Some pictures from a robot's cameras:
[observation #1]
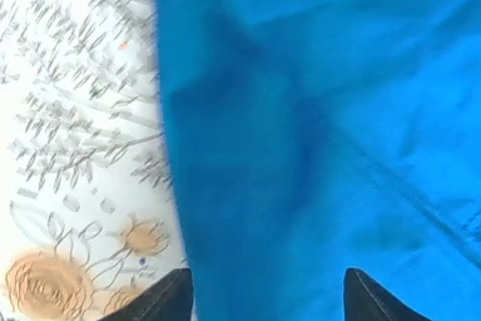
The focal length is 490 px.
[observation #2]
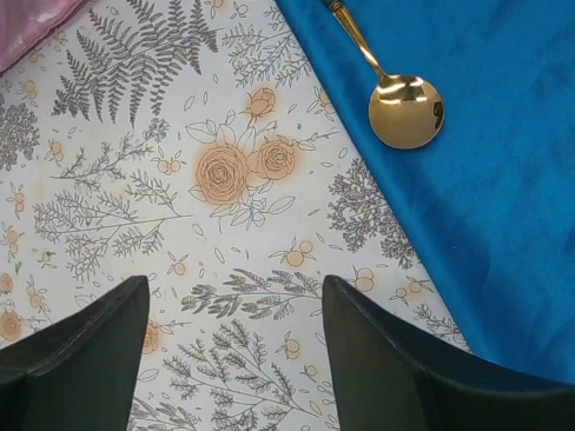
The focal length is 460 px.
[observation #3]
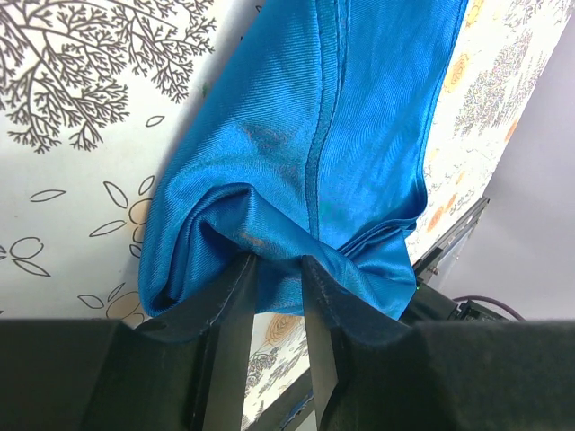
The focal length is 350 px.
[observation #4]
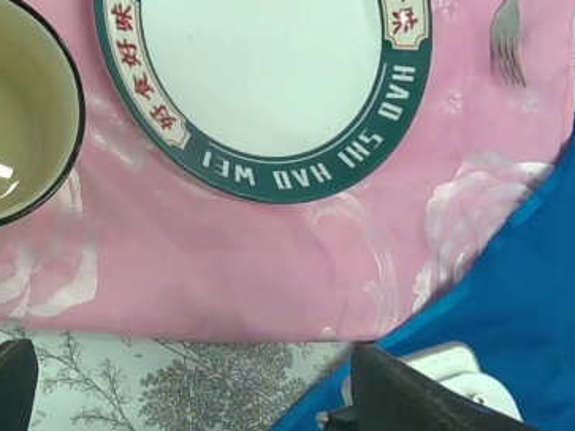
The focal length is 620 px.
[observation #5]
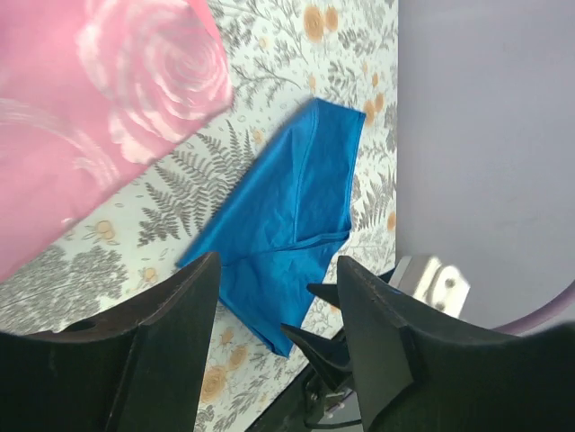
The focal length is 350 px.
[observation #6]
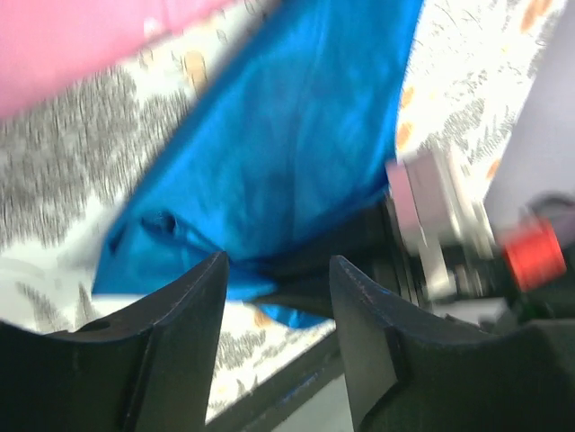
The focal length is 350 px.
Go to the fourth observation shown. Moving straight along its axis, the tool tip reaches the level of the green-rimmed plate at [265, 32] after twenty-five centimetres.
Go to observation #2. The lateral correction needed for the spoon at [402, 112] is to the right.
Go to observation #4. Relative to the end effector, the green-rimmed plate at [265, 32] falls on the right.
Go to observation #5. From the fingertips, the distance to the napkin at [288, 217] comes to twenty-nine centimetres.
